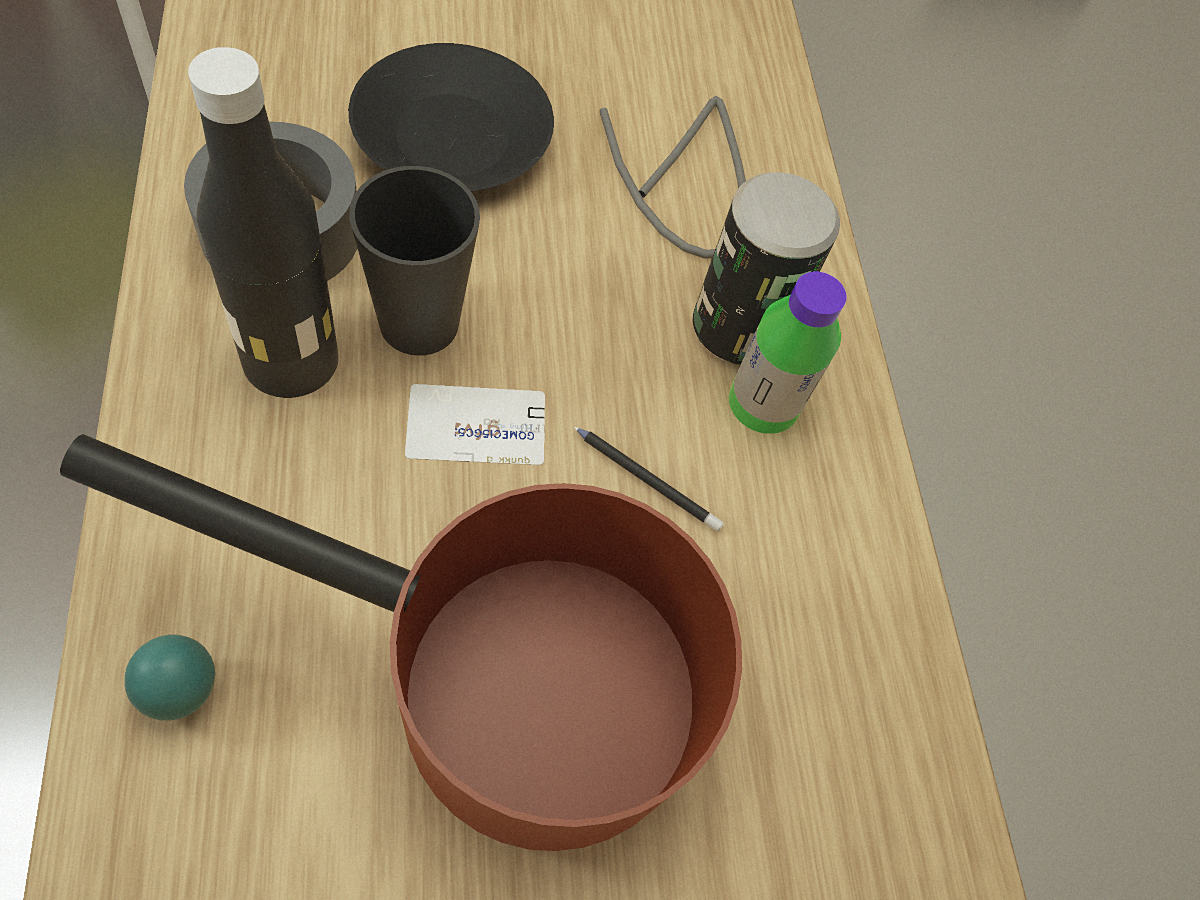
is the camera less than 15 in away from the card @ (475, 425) no
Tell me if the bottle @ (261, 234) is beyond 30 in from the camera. no
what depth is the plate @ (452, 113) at ~30.6 in
